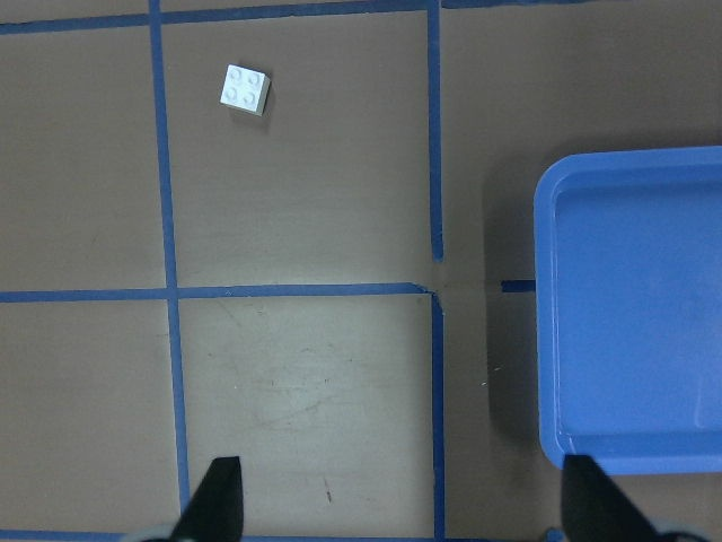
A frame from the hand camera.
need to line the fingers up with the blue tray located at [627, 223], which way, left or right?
right

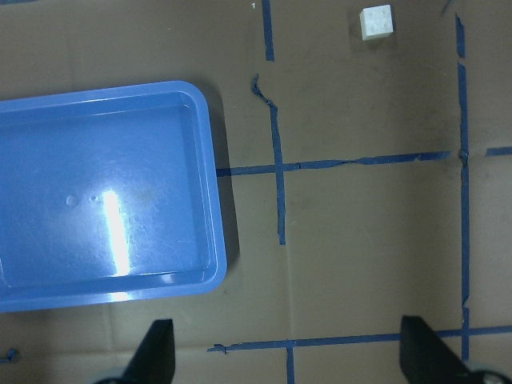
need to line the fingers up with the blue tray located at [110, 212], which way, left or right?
left

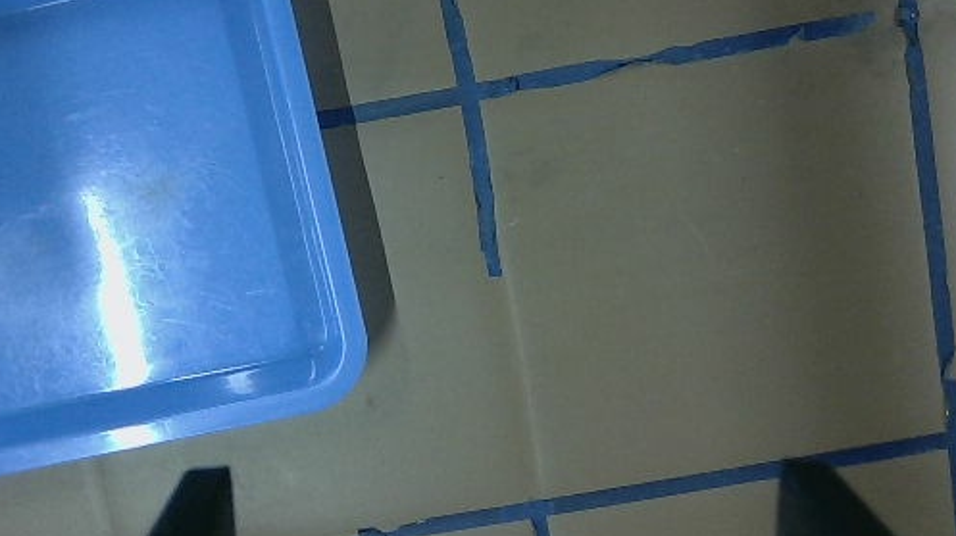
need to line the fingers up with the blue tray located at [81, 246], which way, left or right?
left

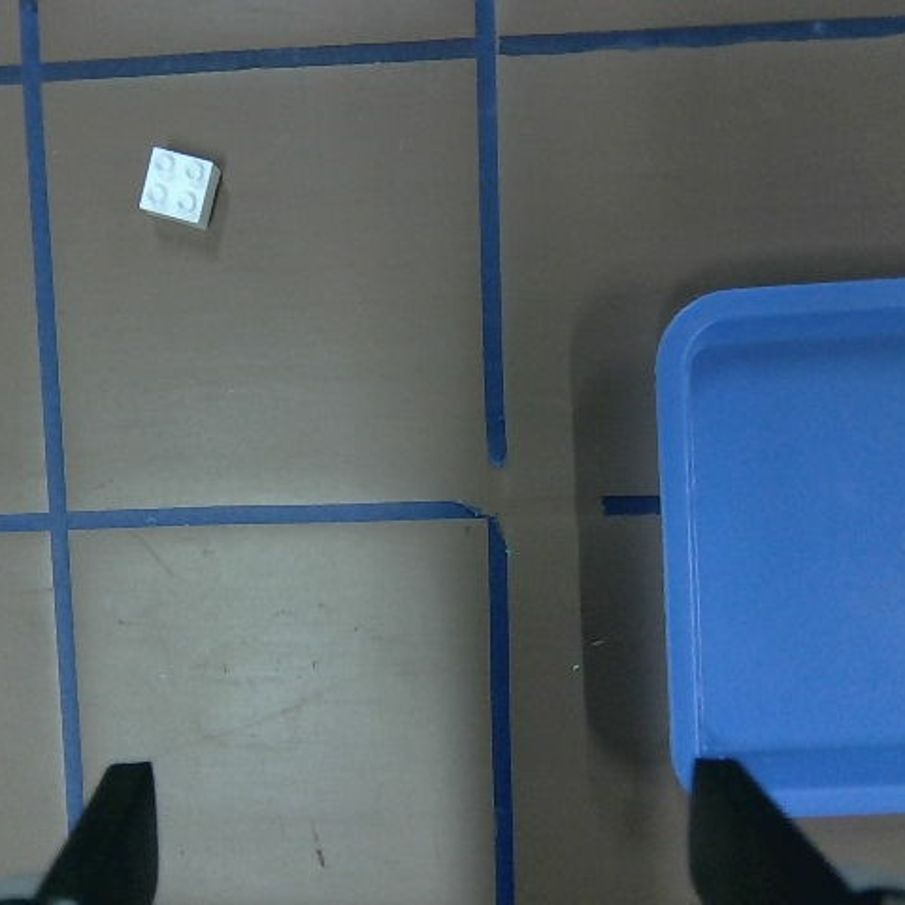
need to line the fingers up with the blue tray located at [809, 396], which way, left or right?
right

